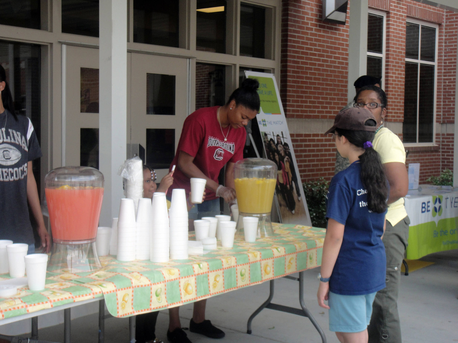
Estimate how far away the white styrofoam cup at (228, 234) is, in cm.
280.1
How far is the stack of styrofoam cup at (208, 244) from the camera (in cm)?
273.6
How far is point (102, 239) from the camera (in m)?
2.541
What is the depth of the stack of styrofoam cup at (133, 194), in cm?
268.8
